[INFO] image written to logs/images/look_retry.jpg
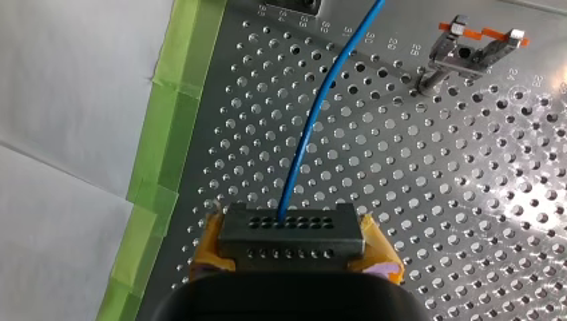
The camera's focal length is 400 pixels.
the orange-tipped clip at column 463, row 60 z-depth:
0.224 meters
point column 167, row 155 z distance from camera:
0.391 meters
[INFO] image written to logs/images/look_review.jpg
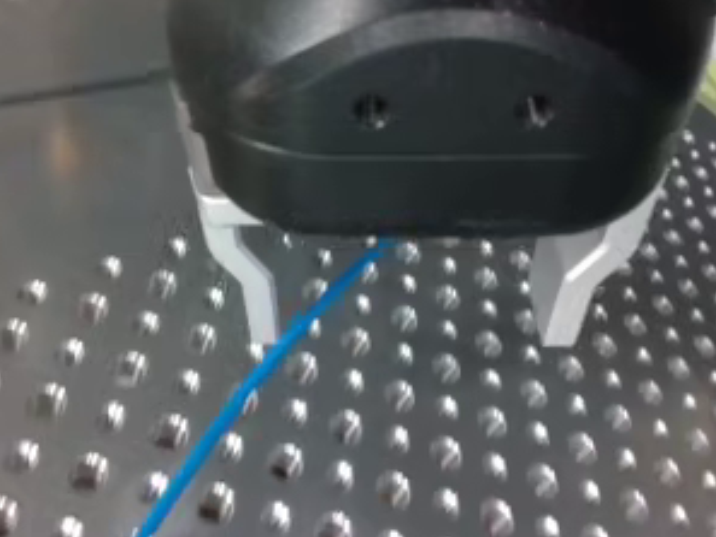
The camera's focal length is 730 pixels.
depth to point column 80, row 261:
0.196 meters
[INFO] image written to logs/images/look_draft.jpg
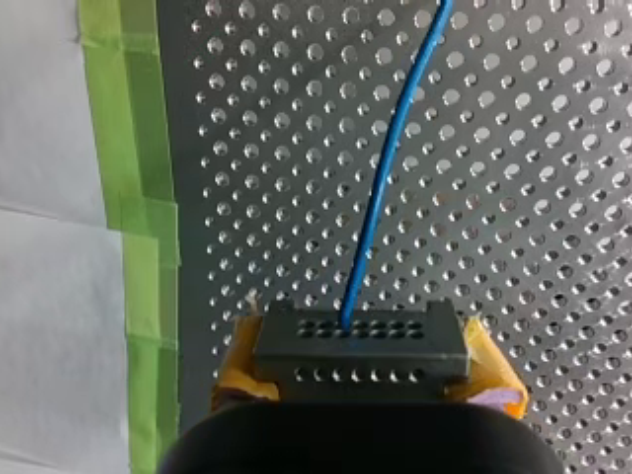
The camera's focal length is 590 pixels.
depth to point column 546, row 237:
0.356 meters
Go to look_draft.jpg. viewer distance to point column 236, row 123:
0.372 meters
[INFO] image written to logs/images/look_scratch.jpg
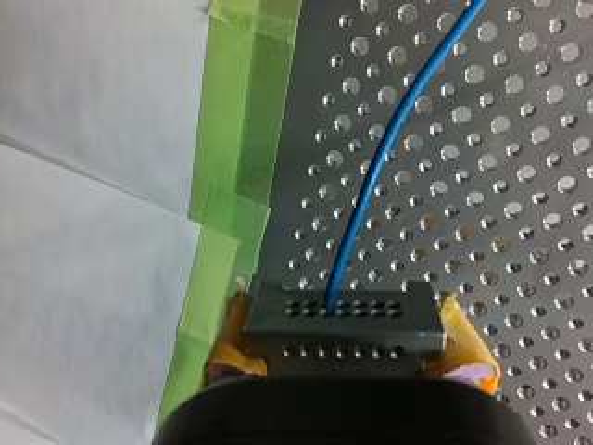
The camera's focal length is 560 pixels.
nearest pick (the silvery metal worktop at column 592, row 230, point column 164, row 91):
the silvery metal worktop at column 592, row 230
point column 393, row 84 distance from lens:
0.288 meters
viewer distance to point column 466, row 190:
0.291 meters
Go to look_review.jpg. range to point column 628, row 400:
0.231 meters
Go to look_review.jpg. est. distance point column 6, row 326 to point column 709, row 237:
0.270 meters
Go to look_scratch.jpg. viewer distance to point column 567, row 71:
0.259 meters
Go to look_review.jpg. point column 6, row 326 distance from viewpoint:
0.176 meters
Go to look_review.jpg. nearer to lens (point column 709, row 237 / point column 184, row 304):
point column 184, row 304
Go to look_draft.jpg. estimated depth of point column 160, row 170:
0.395 meters
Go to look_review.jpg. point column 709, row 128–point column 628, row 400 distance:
0.209 meters
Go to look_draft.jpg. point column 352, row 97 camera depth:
0.351 meters
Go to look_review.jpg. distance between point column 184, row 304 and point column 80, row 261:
0.029 meters
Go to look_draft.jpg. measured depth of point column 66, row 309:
0.458 meters
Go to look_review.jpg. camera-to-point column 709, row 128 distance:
0.379 meters
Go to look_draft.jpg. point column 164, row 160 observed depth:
0.392 meters
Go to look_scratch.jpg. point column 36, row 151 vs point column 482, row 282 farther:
point column 36, row 151
